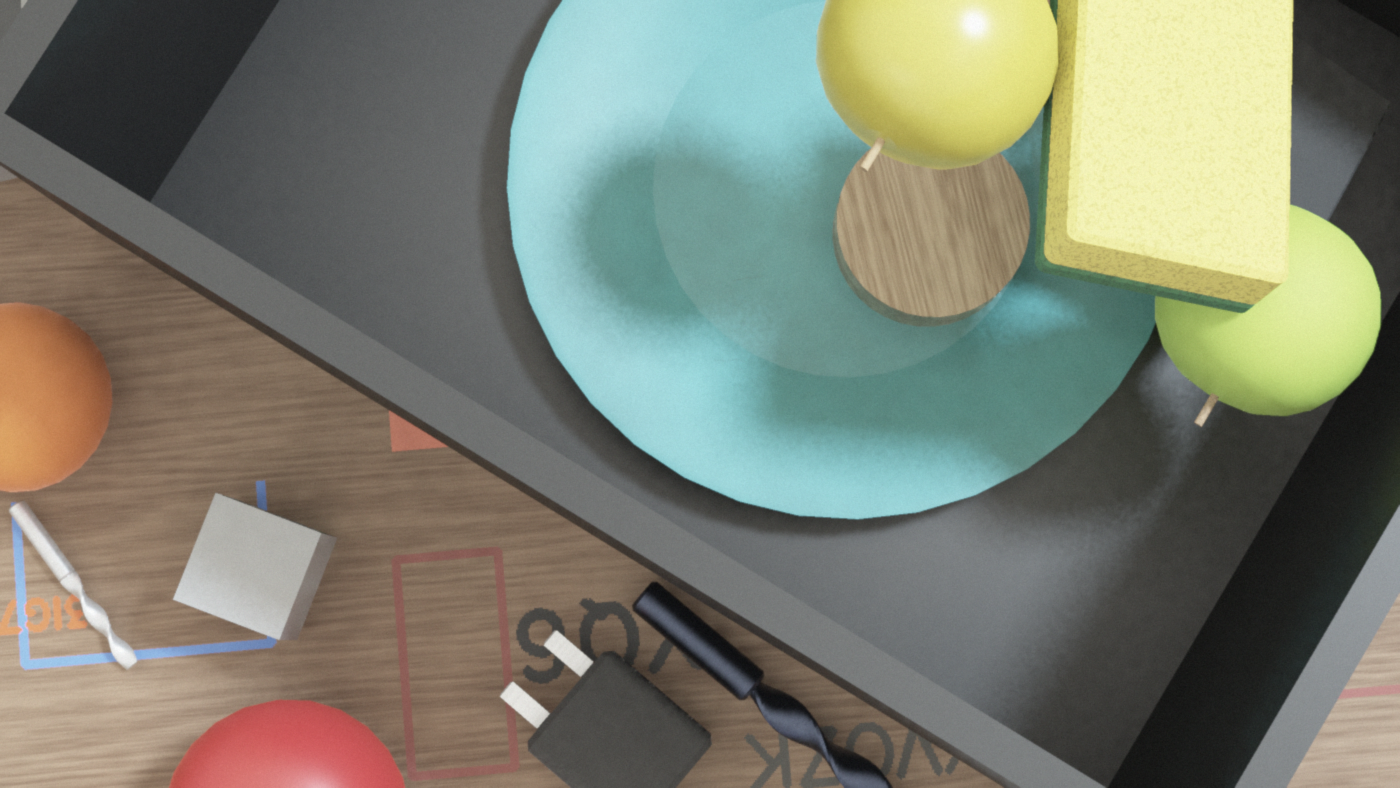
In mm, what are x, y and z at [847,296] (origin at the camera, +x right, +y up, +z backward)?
(50, 33, -833)

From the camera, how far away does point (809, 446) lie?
820 mm

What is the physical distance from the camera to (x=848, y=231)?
0.809 metres

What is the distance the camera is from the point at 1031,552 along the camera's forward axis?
32.64 inches

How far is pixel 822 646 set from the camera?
66.0 cm

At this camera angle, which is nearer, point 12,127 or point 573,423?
point 12,127

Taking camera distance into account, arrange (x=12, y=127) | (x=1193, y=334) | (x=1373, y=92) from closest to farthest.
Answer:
(x=12, y=127), (x=1193, y=334), (x=1373, y=92)

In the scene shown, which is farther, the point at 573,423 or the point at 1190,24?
the point at 573,423

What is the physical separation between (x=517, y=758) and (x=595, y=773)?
36 mm

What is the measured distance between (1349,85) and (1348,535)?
0.185 meters

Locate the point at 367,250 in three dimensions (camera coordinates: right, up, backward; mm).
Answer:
(-112, 49, -838)

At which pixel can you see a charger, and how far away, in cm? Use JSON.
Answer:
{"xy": [610, 726], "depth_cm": 80.2}

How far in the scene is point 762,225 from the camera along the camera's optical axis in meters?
0.835

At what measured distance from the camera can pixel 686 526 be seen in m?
0.829

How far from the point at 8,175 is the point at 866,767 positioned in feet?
1.149

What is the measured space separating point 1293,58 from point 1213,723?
228 mm

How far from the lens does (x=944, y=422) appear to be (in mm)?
822

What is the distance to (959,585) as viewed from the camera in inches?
32.59
